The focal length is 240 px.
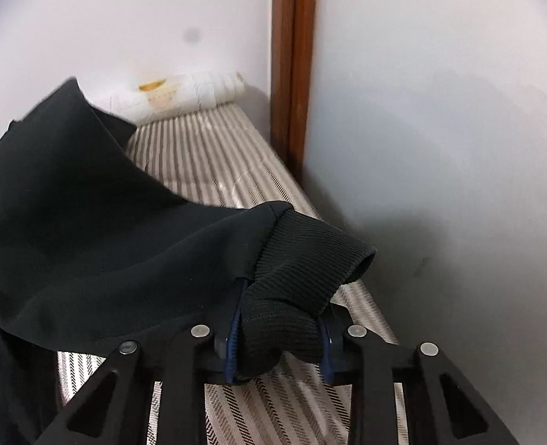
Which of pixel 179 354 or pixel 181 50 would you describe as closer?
pixel 179 354

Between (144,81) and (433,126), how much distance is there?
409 mm

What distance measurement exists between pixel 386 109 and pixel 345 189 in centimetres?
13.5

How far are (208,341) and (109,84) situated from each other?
42.6cm

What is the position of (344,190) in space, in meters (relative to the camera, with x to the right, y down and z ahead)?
(0.102, -0.046, 0.339)

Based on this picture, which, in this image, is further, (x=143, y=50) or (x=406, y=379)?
(x=143, y=50)

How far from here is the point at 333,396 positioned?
87 millimetres

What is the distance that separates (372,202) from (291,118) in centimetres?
20.9

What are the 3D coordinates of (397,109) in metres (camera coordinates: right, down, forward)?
(0.130, -0.119, 0.213)

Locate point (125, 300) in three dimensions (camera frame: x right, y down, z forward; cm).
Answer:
(-8.2, 4.3, 11.2)

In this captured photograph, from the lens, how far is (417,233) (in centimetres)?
23.6

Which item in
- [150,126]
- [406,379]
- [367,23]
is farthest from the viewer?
[150,126]

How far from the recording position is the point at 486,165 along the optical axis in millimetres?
143

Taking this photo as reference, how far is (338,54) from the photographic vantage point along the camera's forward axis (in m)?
0.25

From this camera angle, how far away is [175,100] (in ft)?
0.94

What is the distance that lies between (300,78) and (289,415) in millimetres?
399

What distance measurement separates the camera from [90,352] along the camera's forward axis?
89 millimetres

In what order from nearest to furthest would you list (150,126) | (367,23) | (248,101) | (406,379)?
(406,379) < (367,23) < (150,126) < (248,101)

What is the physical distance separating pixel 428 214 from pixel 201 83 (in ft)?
1.14

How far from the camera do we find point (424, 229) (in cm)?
22.7

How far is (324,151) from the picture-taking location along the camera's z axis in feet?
1.16

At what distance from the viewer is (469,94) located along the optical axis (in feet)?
0.43

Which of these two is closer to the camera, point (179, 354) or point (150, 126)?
point (179, 354)
